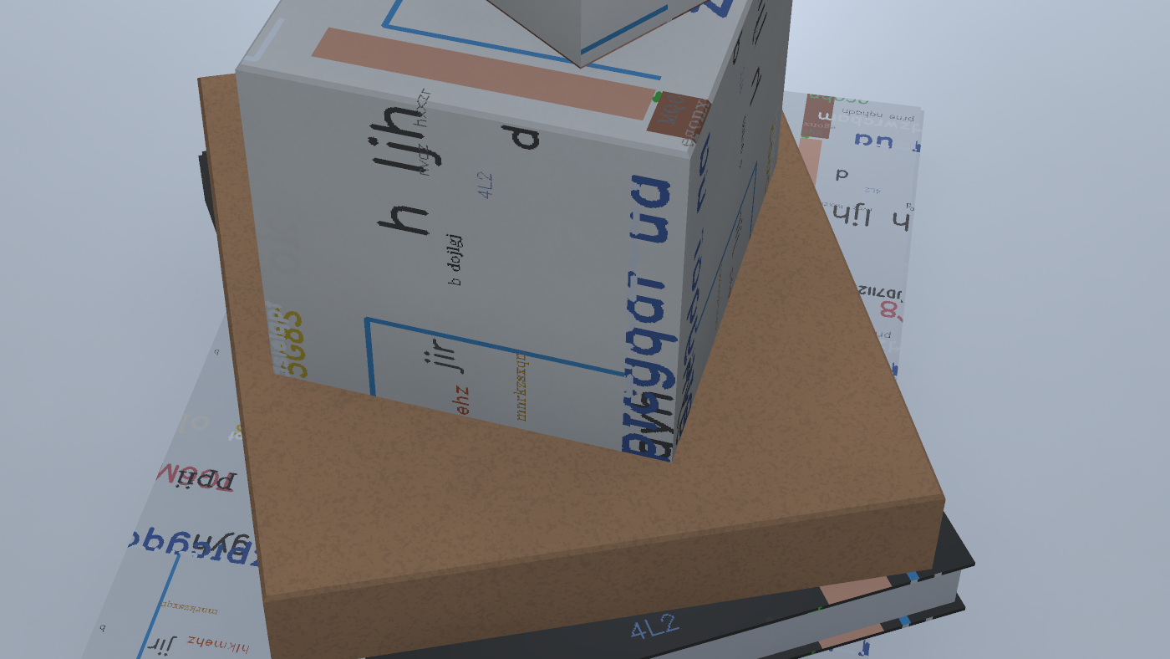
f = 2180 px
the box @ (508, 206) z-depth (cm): 38.3
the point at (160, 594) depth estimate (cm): 44.2
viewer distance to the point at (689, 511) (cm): 41.0
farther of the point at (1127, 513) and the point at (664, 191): point at (1127, 513)
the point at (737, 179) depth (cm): 42.4
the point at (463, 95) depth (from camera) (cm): 37.3
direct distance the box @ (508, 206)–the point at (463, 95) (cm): 2.2
